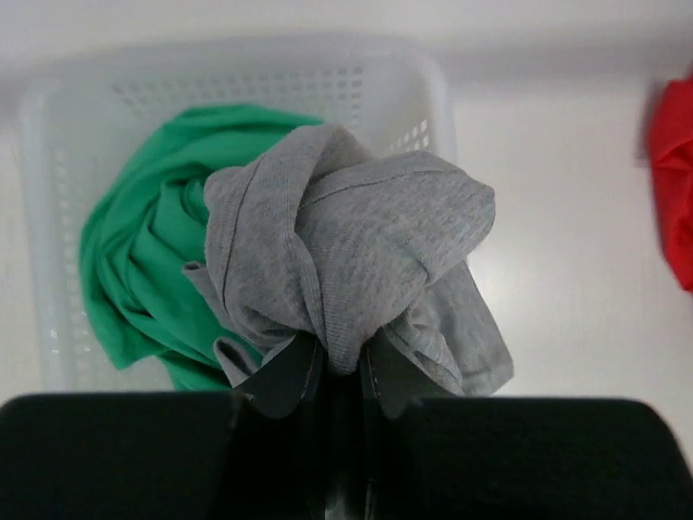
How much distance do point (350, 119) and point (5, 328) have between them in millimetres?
334

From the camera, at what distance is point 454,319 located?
0.23 m

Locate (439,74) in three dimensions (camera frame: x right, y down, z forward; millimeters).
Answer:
(55, -117, 256)

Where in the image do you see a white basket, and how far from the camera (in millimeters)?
[65, 108], 259 millimeters

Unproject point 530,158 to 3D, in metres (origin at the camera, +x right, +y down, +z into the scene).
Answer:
(0.156, -0.093, 0.364)

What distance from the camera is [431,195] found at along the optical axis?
13.8 cm

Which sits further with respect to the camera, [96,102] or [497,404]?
[96,102]

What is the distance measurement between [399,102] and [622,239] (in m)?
0.24

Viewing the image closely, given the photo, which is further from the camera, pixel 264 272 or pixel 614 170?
pixel 614 170

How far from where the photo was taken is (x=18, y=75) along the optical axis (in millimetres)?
346

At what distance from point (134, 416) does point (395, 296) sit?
0.10m

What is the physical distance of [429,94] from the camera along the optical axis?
25.9 cm

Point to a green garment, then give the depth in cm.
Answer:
(142, 261), 26.5 cm

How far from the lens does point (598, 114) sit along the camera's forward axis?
365 mm

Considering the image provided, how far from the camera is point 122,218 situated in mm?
259

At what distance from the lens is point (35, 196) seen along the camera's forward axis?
0.25 metres

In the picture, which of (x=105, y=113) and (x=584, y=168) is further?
(x=584, y=168)

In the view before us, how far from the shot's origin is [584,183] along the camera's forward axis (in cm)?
36.7

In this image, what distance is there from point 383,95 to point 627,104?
0.23 m
